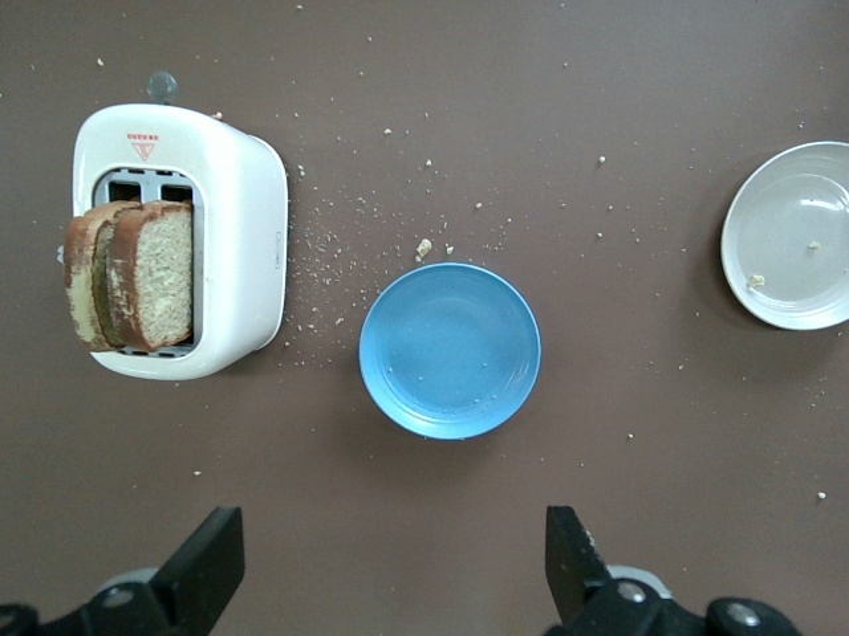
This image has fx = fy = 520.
Question: If the toaster were moved across to the opposite side of the gripper, which way would it go in the image, right or left? Format: JSON
Answer: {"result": "right"}

Question: Suppose the toaster gets bumped rightward in the photo. Does that move it toward the centre? Format: JSON
Answer: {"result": "yes"}

